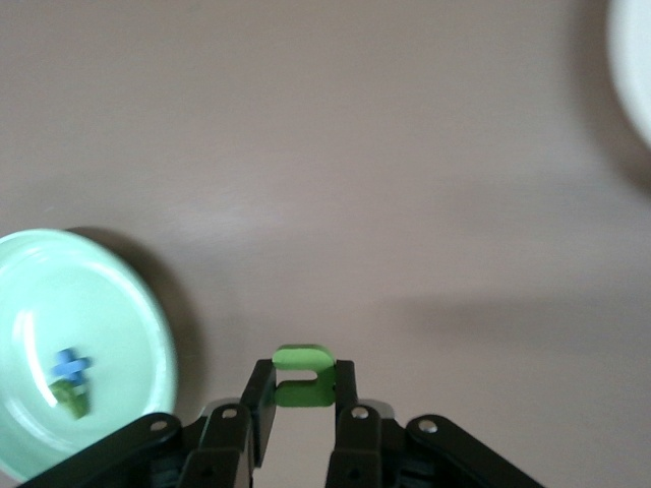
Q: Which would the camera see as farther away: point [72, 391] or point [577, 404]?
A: Point [72, 391]
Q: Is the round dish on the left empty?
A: No, it has a couple of small pieces in it.
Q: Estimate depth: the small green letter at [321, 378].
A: 156 mm
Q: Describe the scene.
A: A black gripper holds a small green curved piece above a plain greyish surface. At the left is a round mint-green dish with a blue piece and a green piece in it. Part of a round white object shows at the upper right.
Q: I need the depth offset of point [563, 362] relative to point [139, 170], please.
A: -48 mm
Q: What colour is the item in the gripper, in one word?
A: Green
